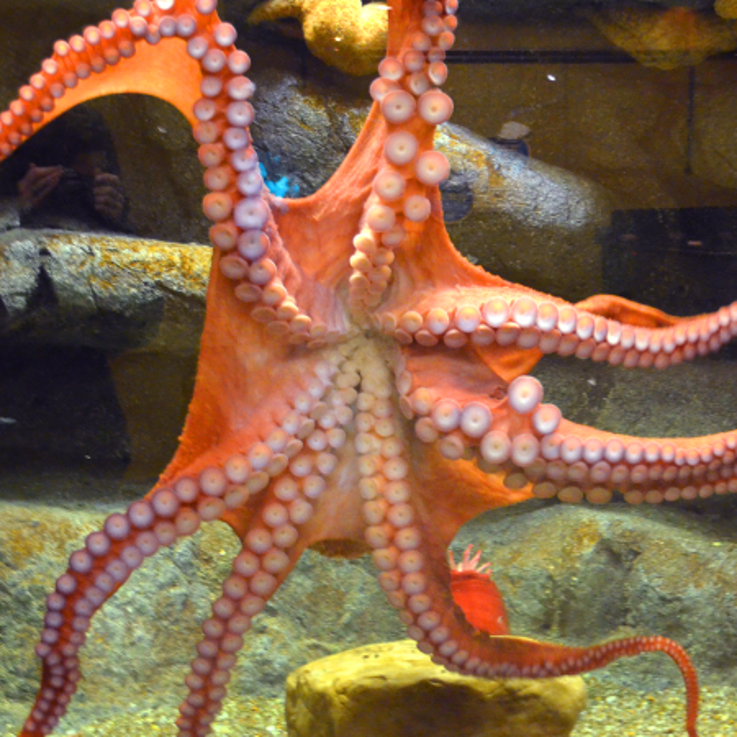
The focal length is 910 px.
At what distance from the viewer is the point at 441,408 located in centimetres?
105

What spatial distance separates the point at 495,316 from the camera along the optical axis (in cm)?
104

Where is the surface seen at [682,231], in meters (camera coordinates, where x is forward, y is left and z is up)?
(1.30, -0.45, 0.20)

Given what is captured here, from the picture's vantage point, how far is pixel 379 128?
3.61ft

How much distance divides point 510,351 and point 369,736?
57 cm

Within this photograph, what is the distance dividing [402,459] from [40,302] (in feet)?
1.81

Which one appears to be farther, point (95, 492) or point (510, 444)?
point (95, 492)

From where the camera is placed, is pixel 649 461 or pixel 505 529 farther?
pixel 505 529

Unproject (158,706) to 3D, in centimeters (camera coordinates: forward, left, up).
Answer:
(121, 27, -44)

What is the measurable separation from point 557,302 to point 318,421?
0.34m

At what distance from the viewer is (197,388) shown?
1159mm

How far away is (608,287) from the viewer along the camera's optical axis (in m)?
1.31

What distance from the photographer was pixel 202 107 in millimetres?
970

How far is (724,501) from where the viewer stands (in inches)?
57.4

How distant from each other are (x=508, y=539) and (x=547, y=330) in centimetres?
50

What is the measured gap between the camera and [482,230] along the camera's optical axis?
1296mm

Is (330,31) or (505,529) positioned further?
(505,529)

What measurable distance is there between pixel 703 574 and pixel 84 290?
107 cm

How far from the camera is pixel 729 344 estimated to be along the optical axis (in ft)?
4.29

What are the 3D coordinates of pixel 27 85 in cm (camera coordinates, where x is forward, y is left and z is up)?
(98, 37, 31)

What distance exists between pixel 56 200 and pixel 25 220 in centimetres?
5
